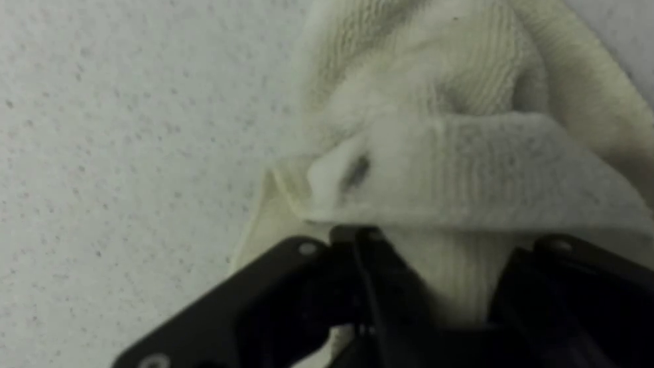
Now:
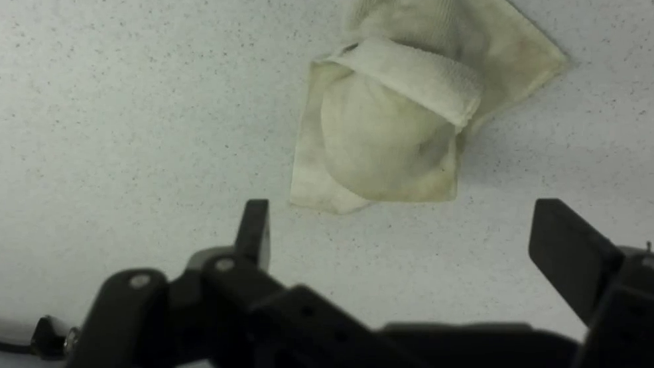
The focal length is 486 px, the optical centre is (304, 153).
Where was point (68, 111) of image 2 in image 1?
out of view
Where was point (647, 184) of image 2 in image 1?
out of view
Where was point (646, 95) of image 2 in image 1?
out of view
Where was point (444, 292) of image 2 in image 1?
out of view
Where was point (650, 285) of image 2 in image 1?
on the gripper
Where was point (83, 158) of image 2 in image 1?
out of view
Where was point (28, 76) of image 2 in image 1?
out of view
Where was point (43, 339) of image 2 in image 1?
out of view
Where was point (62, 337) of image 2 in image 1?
out of view
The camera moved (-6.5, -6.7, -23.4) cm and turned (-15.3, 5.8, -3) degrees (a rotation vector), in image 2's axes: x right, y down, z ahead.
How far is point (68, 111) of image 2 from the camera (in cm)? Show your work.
Same point in image 1: out of view, so can't triangulate
Depth by eye ≈ 38.8 cm
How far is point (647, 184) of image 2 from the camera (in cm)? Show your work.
Same point in image 1: out of view, so can't triangulate
Depth by eye ≈ 38.6 cm
